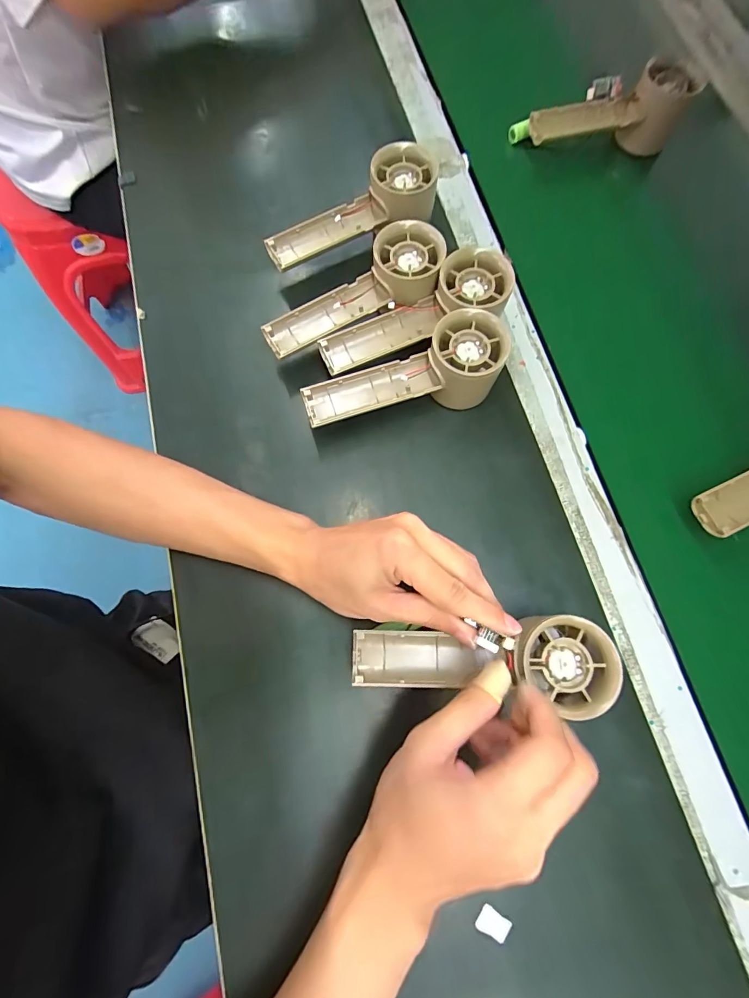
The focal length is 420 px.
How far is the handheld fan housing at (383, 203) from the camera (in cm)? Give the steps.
Edges: (264, 240), (437, 180)
Real span ≈ 15.9 cm
Apparent span = √((437 - 264)² + (240 - 180)²) = 183 px
Depth = focal length · real span / apparent span = 420 · 15.9 / 183 = 36.5 cm
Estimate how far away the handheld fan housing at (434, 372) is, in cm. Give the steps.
Edges: (314, 428), (508, 329)
Real span ≈ 17.2 cm
Apparent span = √((508 - 314)² + (428 - 329)²) = 218 px
Depth = focal length · real span / apparent span = 420 · 17.2 / 218 = 33.1 cm
